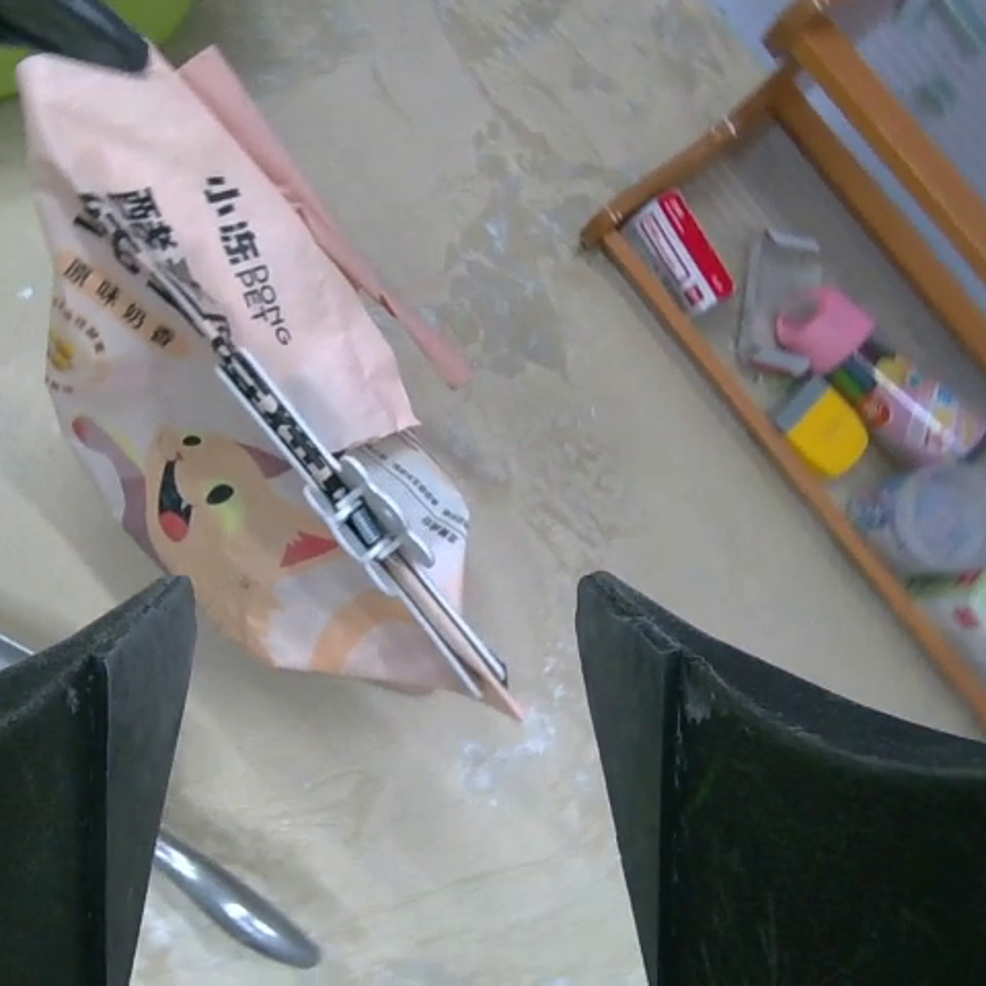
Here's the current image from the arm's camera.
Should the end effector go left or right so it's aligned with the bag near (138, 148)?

That's left.

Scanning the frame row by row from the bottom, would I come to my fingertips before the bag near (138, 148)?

Yes.

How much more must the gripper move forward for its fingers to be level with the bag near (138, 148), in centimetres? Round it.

About 19 centimetres.

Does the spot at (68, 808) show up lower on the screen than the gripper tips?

Yes.

